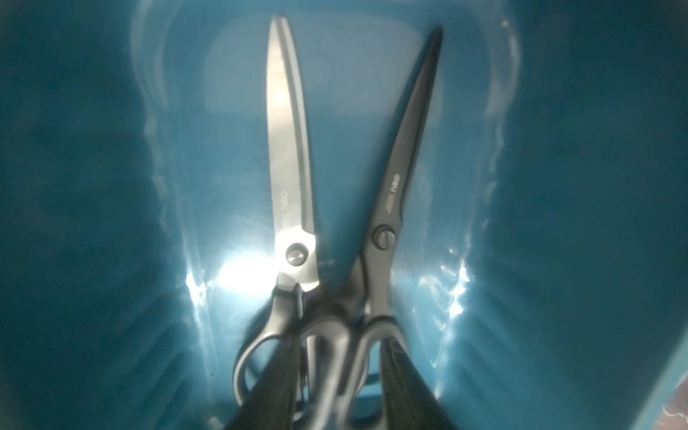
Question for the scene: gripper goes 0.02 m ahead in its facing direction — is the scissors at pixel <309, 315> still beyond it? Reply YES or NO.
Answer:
NO
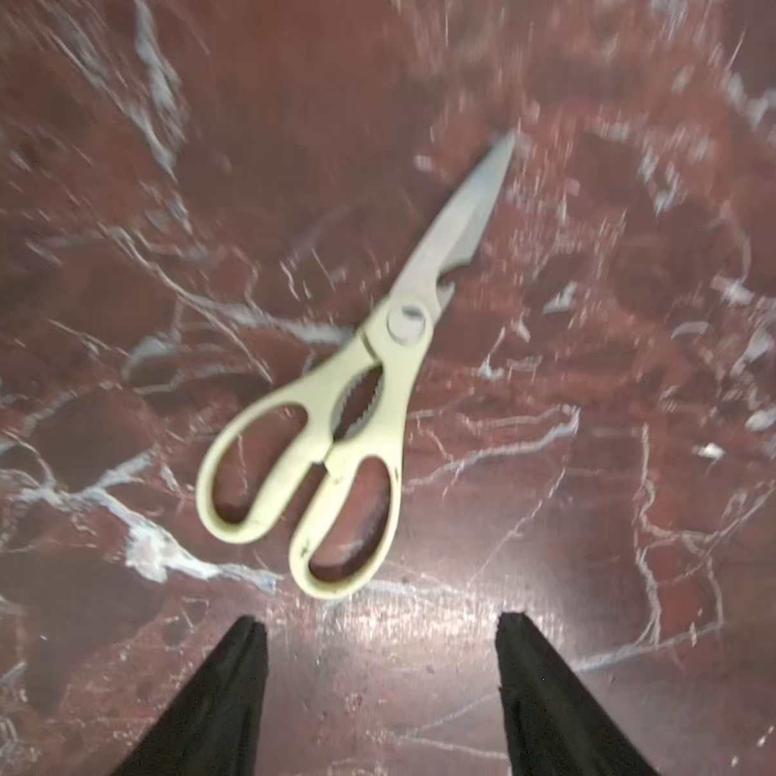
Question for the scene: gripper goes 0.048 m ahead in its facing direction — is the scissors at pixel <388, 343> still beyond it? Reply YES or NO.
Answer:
YES
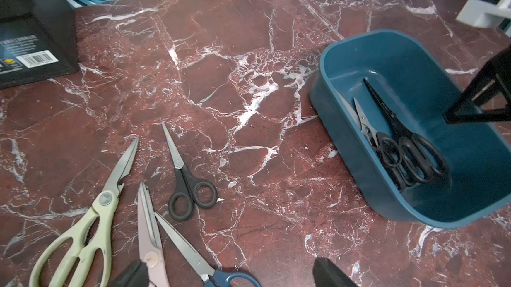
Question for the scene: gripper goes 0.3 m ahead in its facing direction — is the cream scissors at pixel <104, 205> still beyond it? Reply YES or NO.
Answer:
NO
